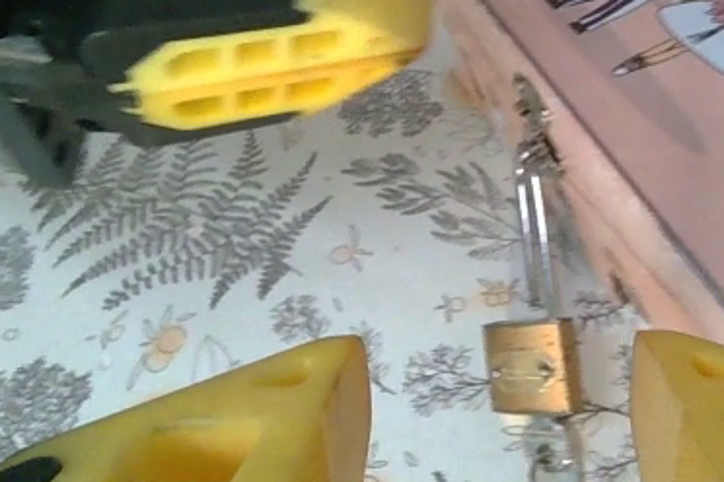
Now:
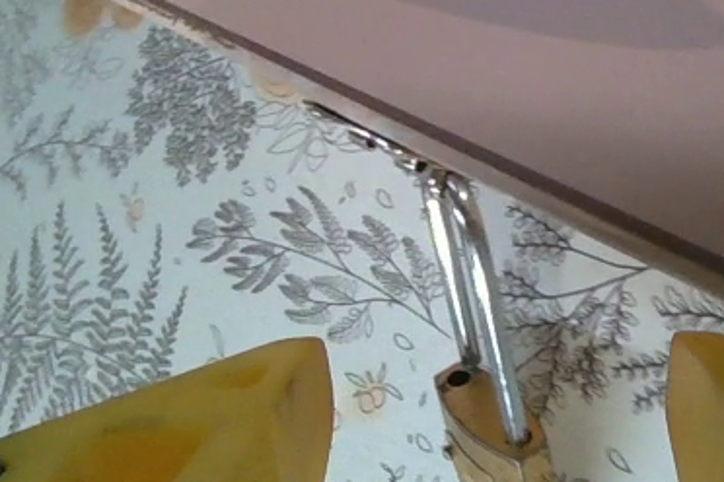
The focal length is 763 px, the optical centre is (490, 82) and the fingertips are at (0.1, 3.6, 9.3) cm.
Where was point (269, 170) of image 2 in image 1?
[444, 145]
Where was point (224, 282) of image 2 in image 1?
[374, 201]
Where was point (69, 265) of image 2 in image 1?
[196, 153]
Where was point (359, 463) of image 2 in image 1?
[473, 335]
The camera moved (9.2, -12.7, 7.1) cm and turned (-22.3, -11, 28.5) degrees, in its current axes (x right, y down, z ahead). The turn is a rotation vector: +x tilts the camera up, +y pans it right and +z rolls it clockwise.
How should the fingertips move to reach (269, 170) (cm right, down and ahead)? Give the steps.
Same point in image 1: (444, 145)
Lens distortion: small
With the camera's turn undone = (444, 145) rotated by (22.3, 11, -28.5) degrees = (549, -171)
Shift in y = -171 - 170 = -341 px
Pixels from centre = -171 - 82 = -253 px
Depth = (focal length * move down - pixels from centre * move ahead) / shift = (763 * (-12.7) - (-253) * 7.1) / (-341) = (-9690.1 - (-1796.3)) / (-341) = -7893.8 / (-341) = 23.1 cm
Right of the camera = (x - centre x) * depth / focal length = (269 - 490) * 23.1 / 763 = -6.7 cm
Down from the camera = (y - centre y) * depth / focal length = (170 - 82) * 23.1 / 763 = 2.7 cm
From the fingertips = (right, down, depth) - fingertips = (-6.7, 2.7, 23.1) - (0.1, 3.6, 9.3) = (-6.8, -0.9, 13.8) cm
Between the fingers? no
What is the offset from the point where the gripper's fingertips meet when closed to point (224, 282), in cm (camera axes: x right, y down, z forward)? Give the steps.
Same point in image 1: (374, 201)
Lens distortion: small
With the camera's turn undone = (374, 201) rotated by (22.3, 11, -28.5) degrees = (514, -84)
Shift in y = -84 - 282 = -366 px
Pixels from centre = -84 - 82 = -166 px
Depth = (focal length * move down - pixels from centre * move ahead) / shift = (763 * (-12.7) - (-166) * 7.1) / (-366) = (-9690.1 - (-1178.6)) / (-366) = -8511.5 / (-366) = 23.3 cm
Right of the camera = (x - centre x) * depth / focal length = (224 - 490) * 23.3 / 763 = -8.1 cm
Down from the camera = (y - centre y) * depth / focal length = (282 - 82) * 23.3 / 763 = 6.1 cm
From the fingertips = (right, down, depth) - fingertips = (-8.1, 6.1, 23.3) - (0.1, 3.6, 9.3) = (-8.2, 2.5, 14.0) cm
Between the fingers? no
